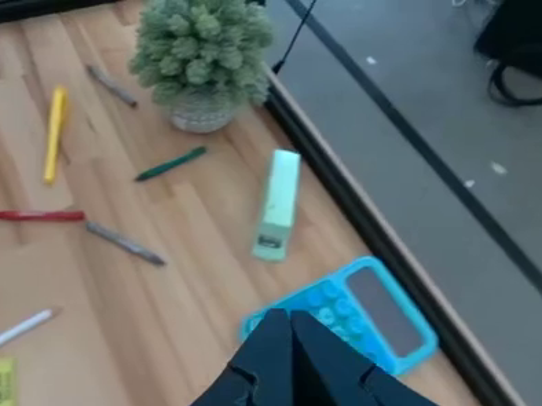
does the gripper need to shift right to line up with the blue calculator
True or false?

True

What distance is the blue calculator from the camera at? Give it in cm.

~42 centimetres

